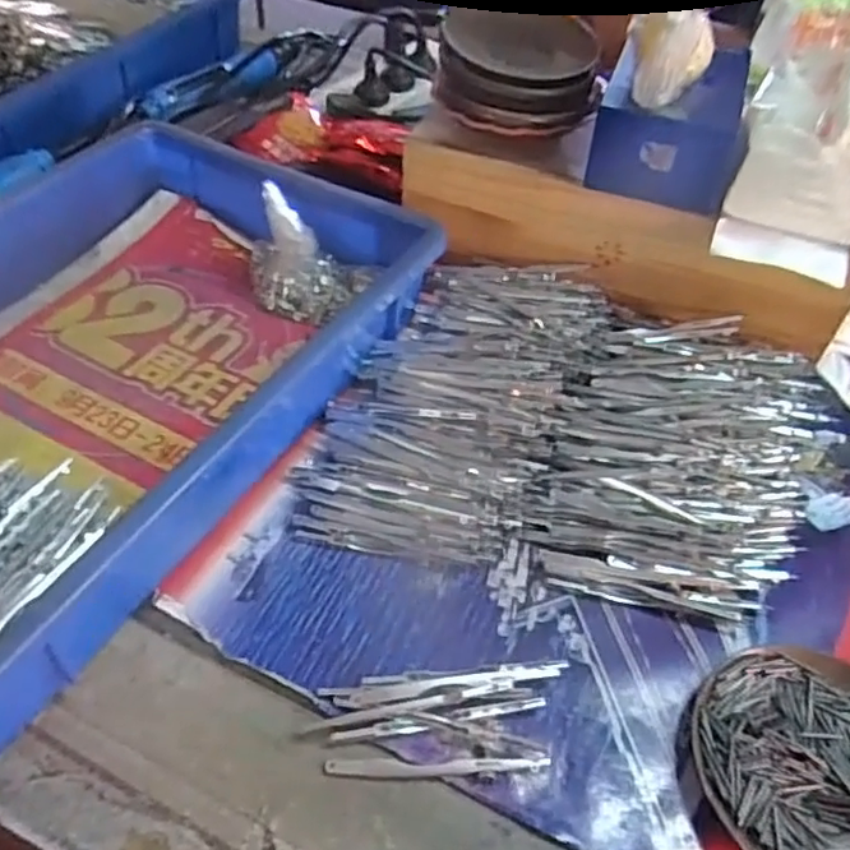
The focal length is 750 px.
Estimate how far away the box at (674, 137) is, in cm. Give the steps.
Edge pixels: (718, 48), (718, 213)
Actual span ≈ 11.6 cm
Span in pixels = 213 - 48 = 165 px
Depth = focal length × actual span / span in pixels = 750 × 11.6 / 165 = 52.7 cm
